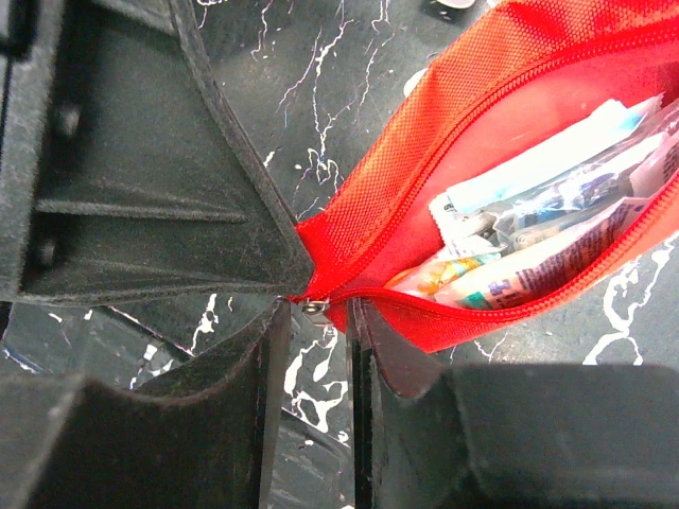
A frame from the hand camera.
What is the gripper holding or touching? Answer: The zipper pull of a red pouch
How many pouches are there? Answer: One
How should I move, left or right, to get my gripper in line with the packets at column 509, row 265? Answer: right
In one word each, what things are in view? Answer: Pouch, packets, zipper, gripper, countertop
